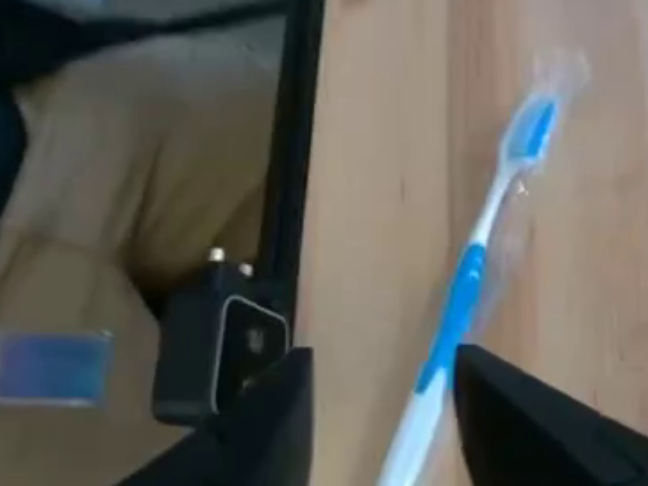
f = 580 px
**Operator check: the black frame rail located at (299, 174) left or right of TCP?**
Left

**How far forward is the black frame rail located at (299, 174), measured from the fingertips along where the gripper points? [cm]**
16.7 centimetres

